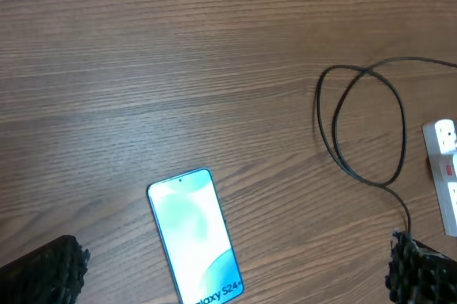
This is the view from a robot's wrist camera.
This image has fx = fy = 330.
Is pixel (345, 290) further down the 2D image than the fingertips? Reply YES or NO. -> YES
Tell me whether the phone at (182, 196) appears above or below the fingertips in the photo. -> Above
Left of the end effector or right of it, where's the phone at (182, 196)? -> Left
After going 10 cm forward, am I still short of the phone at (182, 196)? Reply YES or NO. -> YES
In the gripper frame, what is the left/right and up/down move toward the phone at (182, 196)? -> Left by 6.4 cm, then down by 14.9 cm
